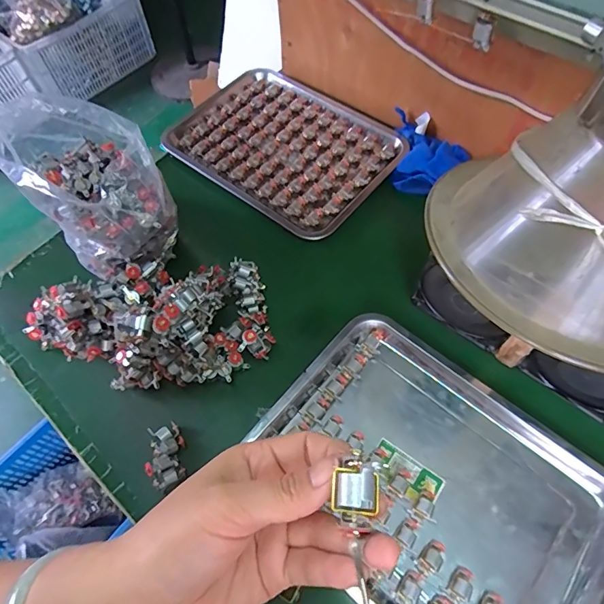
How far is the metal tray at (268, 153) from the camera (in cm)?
72.5
